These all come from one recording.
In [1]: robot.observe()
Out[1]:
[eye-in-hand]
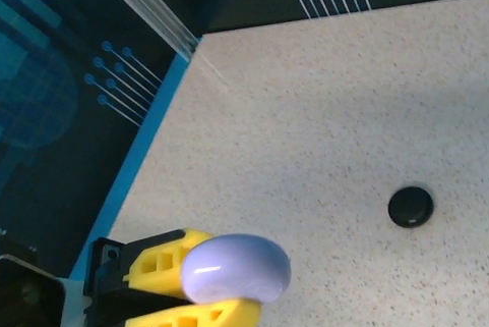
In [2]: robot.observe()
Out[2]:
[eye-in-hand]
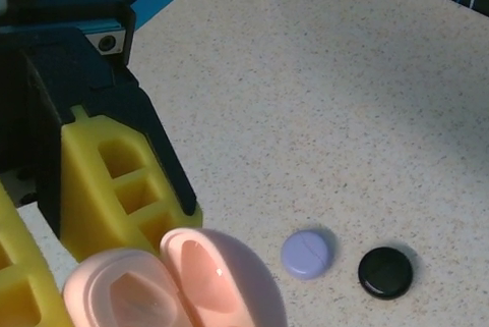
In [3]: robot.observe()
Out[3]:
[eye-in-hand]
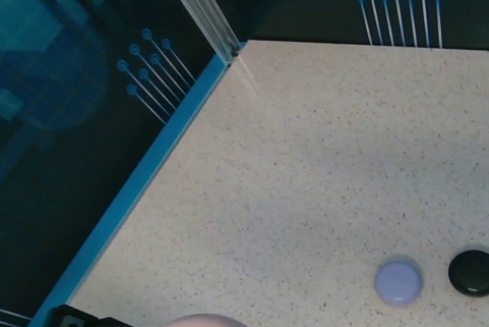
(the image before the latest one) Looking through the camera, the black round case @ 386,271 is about 14 inches away.
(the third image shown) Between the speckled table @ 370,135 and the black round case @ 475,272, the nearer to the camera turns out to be the black round case.
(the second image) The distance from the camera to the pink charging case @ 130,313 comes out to 3 inches.
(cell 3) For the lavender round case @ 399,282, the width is 2 inches.
